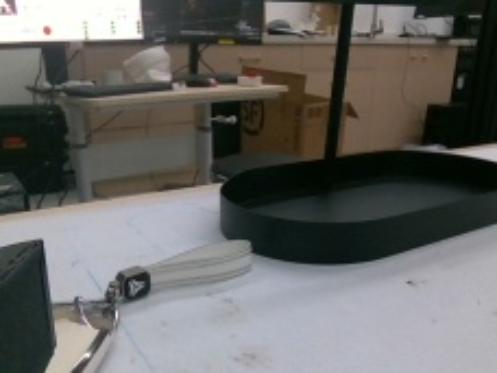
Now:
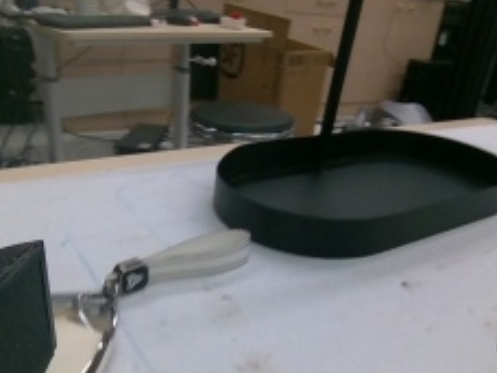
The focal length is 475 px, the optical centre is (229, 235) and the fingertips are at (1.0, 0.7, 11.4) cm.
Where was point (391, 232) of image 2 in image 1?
[397, 237]
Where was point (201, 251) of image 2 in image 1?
[202, 259]
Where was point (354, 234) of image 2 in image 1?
[358, 239]
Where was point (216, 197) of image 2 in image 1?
[222, 217]
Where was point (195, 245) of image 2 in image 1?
[196, 254]
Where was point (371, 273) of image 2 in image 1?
[376, 275]
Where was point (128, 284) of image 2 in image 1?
[130, 290]
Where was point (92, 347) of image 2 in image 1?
[90, 342]
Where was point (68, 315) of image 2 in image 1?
[70, 317]
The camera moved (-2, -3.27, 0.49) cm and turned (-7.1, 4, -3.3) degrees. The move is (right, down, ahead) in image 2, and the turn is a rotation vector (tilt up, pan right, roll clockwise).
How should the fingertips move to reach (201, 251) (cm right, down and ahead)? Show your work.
Same point in image 1: (202, 259)
Lens distortion: small
Corrected for the turn = (202, 259) rotated by (7.1, -4, 3.3) degrees = (169, 197)
Shift in y = 197 - 251 = -54 px
Pixels from centre = 197 - 235 = -38 px
Depth = (focal length × move down - pixels from centre × move ahead) / shift = (475 × (-3.27) - (-38) × 0.49) / (-54) = (-1553.25 - (-18.62)) / (-54) = -1534.63 / (-54) = 28.4 cm
Right of the camera = (x - centre x) × depth / focal length = (201 - 229) × 28.4 / 475 = -1.7 cm
Down from the camera = (y - centre y) × depth / focal length = (251 - 235) × 28.4 / 475 = 1.0 cm
Offset = (right, down, depth) - fingertips = (-1.7, 1.0, 28.4) - (1.0, 0.7, 11.4) = (-2.7, 0.3, 17.0) cm
Would closing now pinch that exact spot? no
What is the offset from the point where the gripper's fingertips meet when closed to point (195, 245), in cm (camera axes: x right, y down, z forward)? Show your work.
Same point in image 1: (196, 254)
Lens distortion: small
Corrected for the turn = (196, 254) rotated by (7.1, -4, 3.3) degrees = (163, 192)
Shift in y = 192 - 245 = -53 px
Pixels from centre = 192 - 235 = -43 px
Depth = (focal length × move down - pixels from centre × move ahead) / shift = (475 × (-3.27) - (-43) × 0.49) / (-53) = (-1553.25 - (-21.07)) / (-53) = -1532.18 / (-53) = 28.9 cm
Right of the camera = (x - centre x) × depth / focal length = (195 - 229) × 28.9 / 475 = -2.1 cm
Down from the camera = (y - centre y) × depth / focal length = (245 - 235) × 28.9 / 475 = 0.6 cm
Offset = (right, down, depth) - fingertips = (-2.1, 0.6, 28.9) - (1.0, 0.7, 11.4) = (-3.1, -0.1, 17.5) cm
Would closing now pinch that exact spot? no
